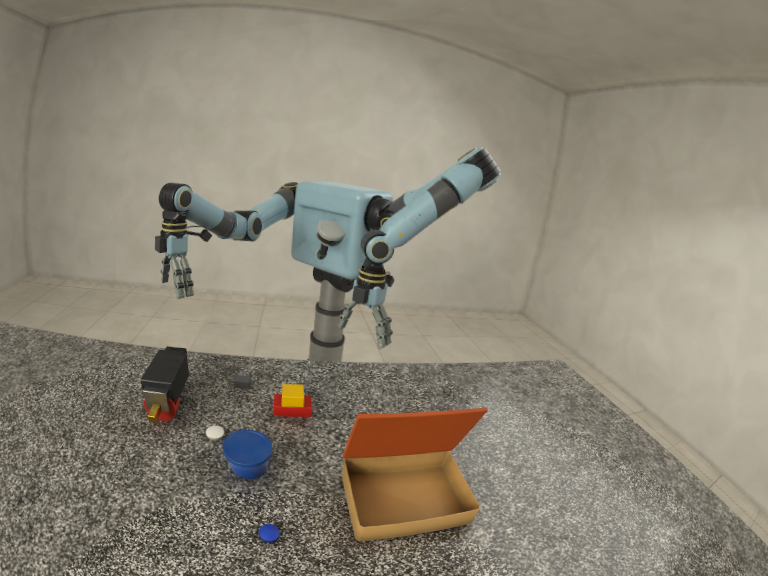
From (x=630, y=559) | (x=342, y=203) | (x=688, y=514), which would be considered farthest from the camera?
(x=342, y=203)

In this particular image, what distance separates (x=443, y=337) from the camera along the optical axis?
324.1 cm

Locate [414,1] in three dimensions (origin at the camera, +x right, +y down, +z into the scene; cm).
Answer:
(25.9, -242.9, 217.3)

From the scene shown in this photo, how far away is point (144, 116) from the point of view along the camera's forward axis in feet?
8.136

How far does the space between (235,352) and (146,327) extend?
2.866 feet

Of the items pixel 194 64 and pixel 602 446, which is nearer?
pixel 602 446

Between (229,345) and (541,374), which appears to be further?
(229,345)

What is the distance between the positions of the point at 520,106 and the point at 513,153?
586mm

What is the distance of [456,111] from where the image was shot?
10.560ft

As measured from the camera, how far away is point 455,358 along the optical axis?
286.1 centimetres

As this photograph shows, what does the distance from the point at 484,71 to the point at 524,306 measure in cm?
295.5

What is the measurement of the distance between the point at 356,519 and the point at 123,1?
13.860 ft

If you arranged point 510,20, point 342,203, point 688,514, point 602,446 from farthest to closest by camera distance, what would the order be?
point 510,20, point 342,203, point 602,446, point 688,514

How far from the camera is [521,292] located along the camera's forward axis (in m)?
4.189

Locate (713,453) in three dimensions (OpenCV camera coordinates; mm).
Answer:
(2557, 1284, 1530)

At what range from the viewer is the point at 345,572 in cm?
39.3

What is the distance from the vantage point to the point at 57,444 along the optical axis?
16.34 inches

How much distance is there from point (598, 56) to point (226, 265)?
13.707 ft

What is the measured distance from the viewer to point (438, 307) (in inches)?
155.76

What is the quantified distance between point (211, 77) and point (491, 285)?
3.865 m

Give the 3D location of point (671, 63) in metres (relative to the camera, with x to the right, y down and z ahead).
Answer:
(2.423, -1.892, 1.690)

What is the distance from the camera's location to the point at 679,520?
0.451m

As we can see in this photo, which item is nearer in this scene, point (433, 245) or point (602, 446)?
point (602, 446)
